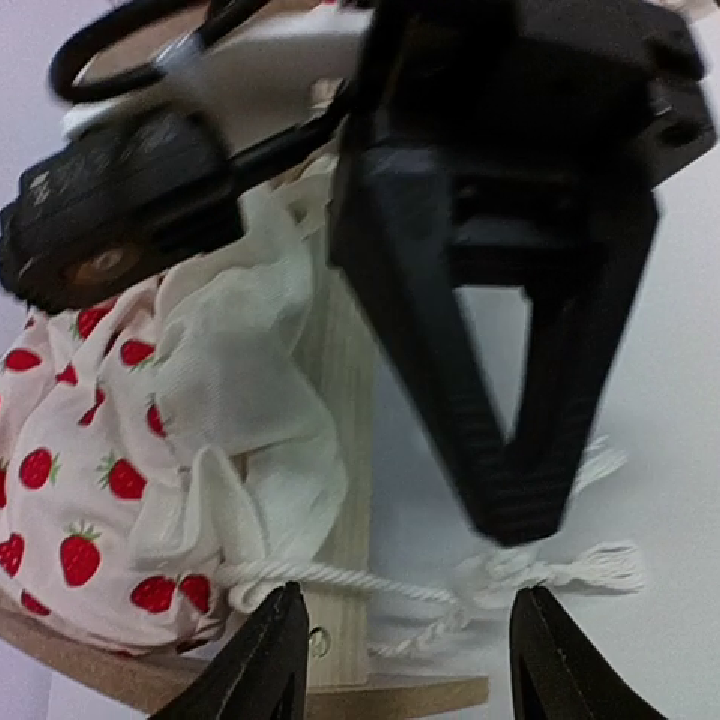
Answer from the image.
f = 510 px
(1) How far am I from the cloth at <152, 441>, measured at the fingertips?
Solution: Around 4.7 in.
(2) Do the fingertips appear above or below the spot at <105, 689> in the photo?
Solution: Above.
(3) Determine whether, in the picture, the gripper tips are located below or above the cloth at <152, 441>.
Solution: Below.
